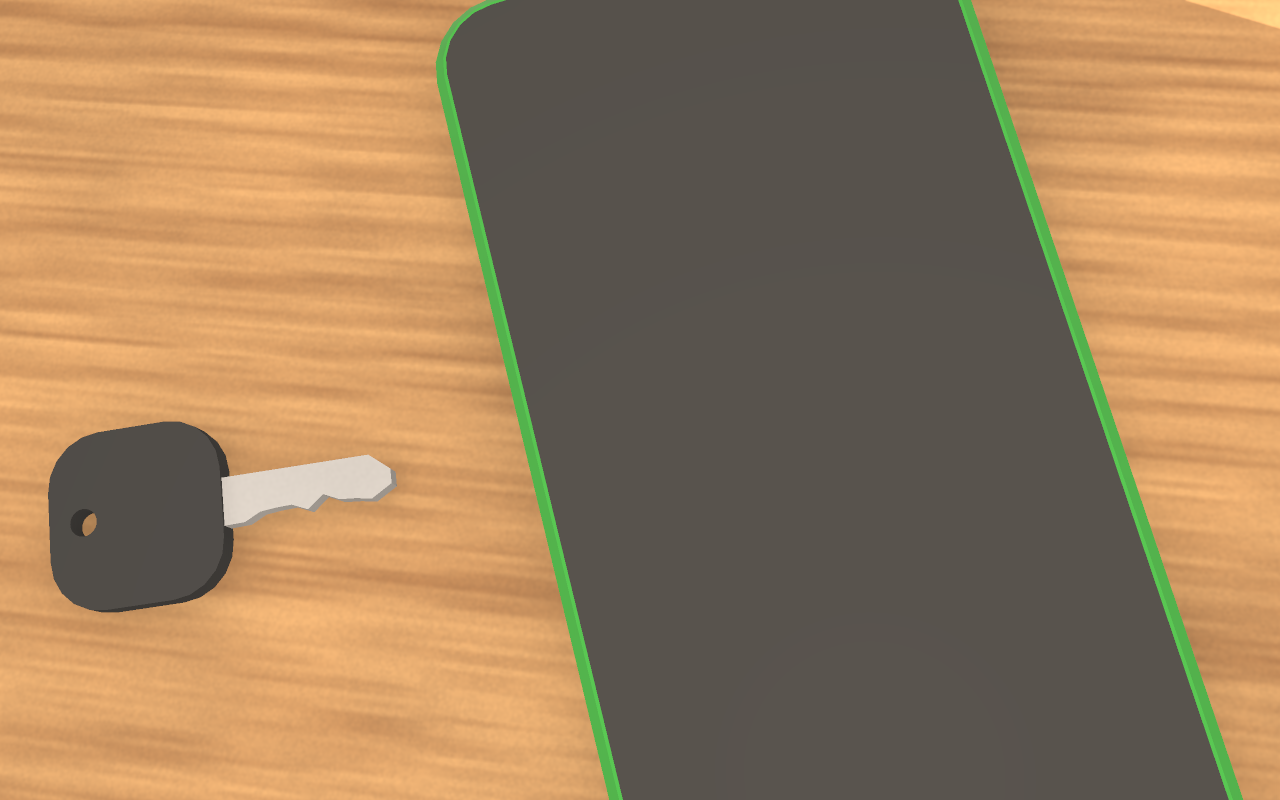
Operator: How far does the camera sit from the key at pixel (172, 511)? Reply in plain English.
Robot: Looking through the camera, the key at pixel (172, 511) is about 22.7 cm away.
Operator: depth of point (376, 463)
Reply in plain English.
Robot: Measured from the camera, point (376, 463) is 22.5 cm away.
Operator: How far do you reckon point (51, 232) is from the key at pixel (172, 511)? Reply in plain English.
Robot: Point (51, 232) and the key at pixel (172, 511) sit about 5.0 cm from each other.
Operator: So how far away from us is point (971, 741) in this picture? Reply in plain English.
Robot: The depth of point (971, 741) is 20.0 cm.
Operator: Which one's nearer, point (691, 681) or point (51, 232)? Reply in plain English.
Robot: Of point (691, 681) and point (51, 232), the one in front from the camera's view is point (691, 681).
Operator: How distant is point (472, 146) from point (966, 259)? Reply in plain English.
Robot: The distance of point (966, 259) from point (472, 146) is about 7.1 cm.
